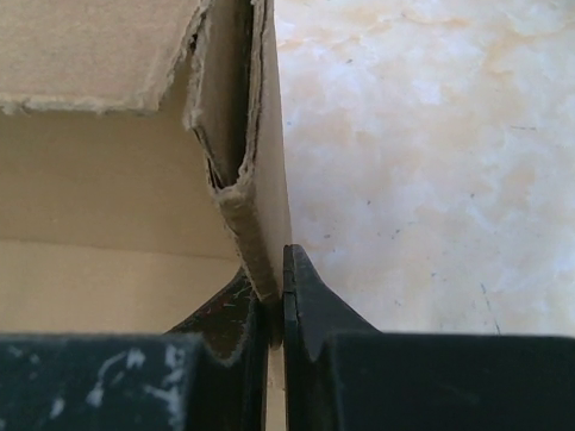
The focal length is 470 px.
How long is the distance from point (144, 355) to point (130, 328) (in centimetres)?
22.3

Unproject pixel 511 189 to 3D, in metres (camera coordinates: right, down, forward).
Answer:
(0.115, -0.013, 0.239)

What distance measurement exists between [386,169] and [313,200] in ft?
0.140

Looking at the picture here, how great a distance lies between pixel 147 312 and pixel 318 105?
0.148m

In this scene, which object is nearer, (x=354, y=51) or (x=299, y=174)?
(x=299, y=174)

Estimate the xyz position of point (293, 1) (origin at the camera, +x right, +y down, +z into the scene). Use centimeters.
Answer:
(0.4, -13.8, 29.6)

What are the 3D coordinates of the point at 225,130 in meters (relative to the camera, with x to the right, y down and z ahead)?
(-0.010, -0.014, 0.074)

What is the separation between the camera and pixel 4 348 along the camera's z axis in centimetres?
3.4

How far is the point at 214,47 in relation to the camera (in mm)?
68

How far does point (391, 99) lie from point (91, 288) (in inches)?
7.68

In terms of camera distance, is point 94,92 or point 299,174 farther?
point 299,174

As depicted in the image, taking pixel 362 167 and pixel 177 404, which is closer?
pixel 177 404

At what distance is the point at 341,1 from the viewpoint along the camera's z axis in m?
0.291

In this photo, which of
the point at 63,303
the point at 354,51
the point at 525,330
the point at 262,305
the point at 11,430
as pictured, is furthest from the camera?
the point at 354,51

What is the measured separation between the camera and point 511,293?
223 mm

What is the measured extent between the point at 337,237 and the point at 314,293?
0.458 ft

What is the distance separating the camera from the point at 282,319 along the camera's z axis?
0.098 metres

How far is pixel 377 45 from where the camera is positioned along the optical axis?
277 mm

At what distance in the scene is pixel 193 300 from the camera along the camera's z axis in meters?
0.239

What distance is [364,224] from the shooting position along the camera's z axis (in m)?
0.243

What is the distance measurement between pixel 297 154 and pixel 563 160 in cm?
14.0

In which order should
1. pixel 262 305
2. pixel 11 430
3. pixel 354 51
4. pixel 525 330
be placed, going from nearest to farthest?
pixel 11 430
pixel 262 305
pixel 525 330
pixel 354 51

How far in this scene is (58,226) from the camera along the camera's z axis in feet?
0.780
